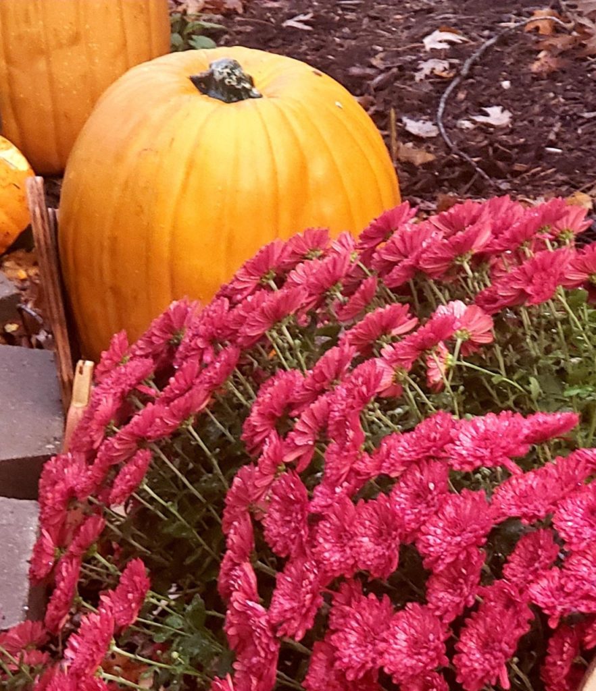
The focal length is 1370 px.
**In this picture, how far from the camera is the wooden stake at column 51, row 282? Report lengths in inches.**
54.8 in

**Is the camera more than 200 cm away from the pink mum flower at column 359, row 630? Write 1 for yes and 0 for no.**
0

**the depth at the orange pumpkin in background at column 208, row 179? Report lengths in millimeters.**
1274 mm

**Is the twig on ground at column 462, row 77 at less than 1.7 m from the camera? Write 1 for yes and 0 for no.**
0

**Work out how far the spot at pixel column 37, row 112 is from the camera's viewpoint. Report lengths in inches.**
69.7 in

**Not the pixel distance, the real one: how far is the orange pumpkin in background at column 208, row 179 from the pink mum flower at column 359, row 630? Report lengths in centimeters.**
60.3 cm

